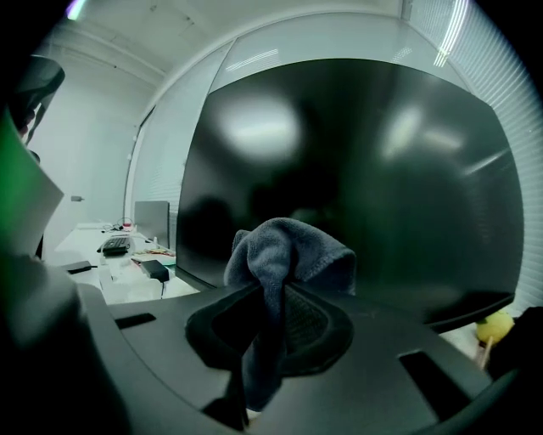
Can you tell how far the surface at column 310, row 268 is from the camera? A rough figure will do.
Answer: 9 cm
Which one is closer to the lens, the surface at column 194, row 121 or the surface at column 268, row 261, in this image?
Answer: The surface at column 268, row 261
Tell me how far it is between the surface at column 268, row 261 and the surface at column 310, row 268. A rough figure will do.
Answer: 3 cm
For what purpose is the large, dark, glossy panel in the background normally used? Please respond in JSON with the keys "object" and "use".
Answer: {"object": "large display screen", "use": "showing images, video or other visual information"}
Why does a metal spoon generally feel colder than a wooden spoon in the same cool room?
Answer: Metal conducts heat away from the hand more quickly than wood does, so it feels colder even at the same temperature.
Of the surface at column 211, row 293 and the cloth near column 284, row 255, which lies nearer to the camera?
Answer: The surface at column 211, row 293
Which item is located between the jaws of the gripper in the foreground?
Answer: A greyish-blue cloth is between the jaws of the gripper.
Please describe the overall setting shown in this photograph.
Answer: The photograph shows a bright indoor room with white walls, viewed through a wide-angle lens with dark corners. A robotic gripper occupies the foreground, with a large black panel behind it. To the left, a white table holds assorted items, and overhead lights are reflected in the glossy surfaces.
